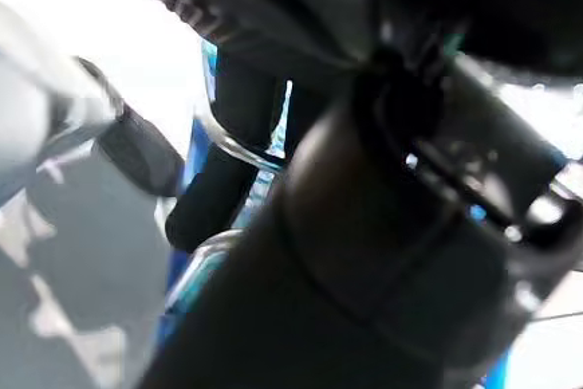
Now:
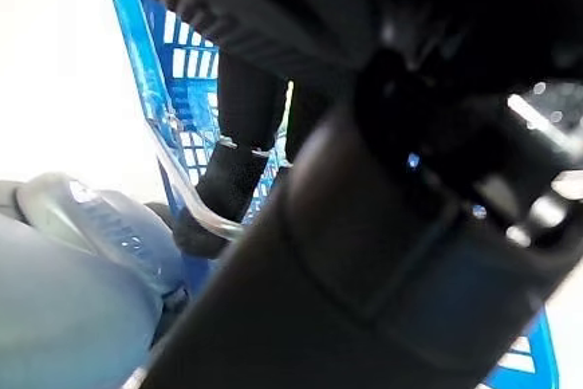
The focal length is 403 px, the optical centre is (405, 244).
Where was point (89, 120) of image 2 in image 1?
[92, 43]
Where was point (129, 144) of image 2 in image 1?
[131, 71]
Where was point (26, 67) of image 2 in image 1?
out of view
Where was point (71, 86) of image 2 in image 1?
[75, 8]
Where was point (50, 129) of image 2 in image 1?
[53, 49]
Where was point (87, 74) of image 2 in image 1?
out of view
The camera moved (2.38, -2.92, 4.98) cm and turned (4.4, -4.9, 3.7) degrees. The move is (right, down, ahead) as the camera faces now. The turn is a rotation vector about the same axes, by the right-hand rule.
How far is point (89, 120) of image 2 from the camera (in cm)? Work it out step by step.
Same point in image 1: (92, 43)
Lens distortion: small
Without the rotation = (92, 43) rotated by (-4.4, 4.9, -3.7) degrees = (142, 108)
Parallax in x = 142 − 89 = 53 px
Pixels from centre = 142 − 405 = -263 px
Depth = (focal length × move right − pixels from centre × move ahead) / parallax = (403 × 2.38 − (-263) × 4.98) / 53 = (959.14 − (-1309.74)) / 53 = 2268.88 / 53 = 42.8 cm
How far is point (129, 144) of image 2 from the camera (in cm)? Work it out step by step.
Same point in image 1: (131, 71)
Lens distortion: small
Without the rotation = (131, 71) rotated by (-4.4, 4.9, -3.7) degrees = (176, 130)
Parallax in x = 176 − 129 = 47 px
Pixels from centre = 176 − 405 = -229 px
Depth = (focal length × move right − pixels from centre × move ahead) / parallax = (403 × 2.38 − (-229) × 4.98) / 47 = (959.14 − (-1140.42)) / 47 = 2099.56 / 47 = 44.7 cm
